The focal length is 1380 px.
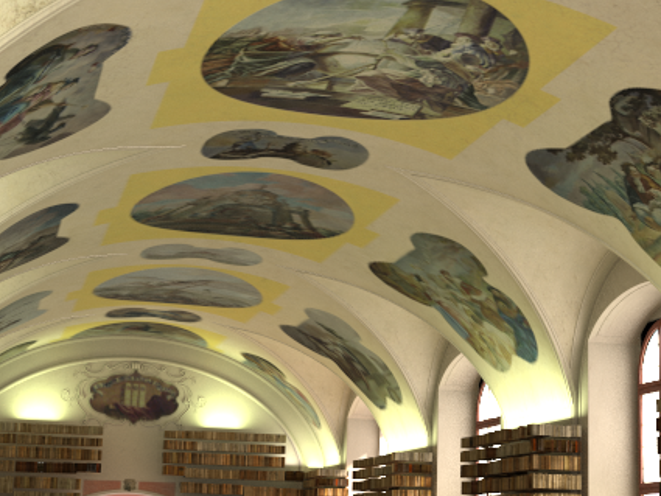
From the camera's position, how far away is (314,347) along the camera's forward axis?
110ft

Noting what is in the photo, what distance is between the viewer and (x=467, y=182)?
65.9 feet

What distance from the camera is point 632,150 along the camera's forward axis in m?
16.8

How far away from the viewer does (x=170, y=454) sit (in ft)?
123

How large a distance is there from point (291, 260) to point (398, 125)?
8.97 m

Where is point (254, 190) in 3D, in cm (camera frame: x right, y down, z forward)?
(-124, -94, 2271)

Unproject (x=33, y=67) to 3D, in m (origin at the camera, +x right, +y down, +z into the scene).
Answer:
(-2.97, -1.80, 14.05)

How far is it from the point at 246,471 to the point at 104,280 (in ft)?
33.2

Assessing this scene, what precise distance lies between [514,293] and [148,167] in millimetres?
6450

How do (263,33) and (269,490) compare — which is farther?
(269,490)

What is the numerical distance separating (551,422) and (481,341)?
230cm

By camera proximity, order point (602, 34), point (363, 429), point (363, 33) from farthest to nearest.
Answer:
point (363, 429)
point (363, 33)
point (602, 34)

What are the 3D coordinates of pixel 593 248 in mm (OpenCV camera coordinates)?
(4182, 1, 21806)

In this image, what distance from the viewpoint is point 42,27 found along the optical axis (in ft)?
42.7

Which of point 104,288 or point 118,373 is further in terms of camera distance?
point 118,373

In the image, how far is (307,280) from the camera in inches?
1119

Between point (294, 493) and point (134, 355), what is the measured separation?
5927mm

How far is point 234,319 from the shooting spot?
1353 inches

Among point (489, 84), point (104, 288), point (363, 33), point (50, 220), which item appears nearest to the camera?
point (363, 33)

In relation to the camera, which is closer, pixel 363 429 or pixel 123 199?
pixel 123 199

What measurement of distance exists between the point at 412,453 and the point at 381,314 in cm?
319

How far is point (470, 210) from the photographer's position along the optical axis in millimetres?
21288

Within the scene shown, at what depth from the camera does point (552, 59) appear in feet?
51.1
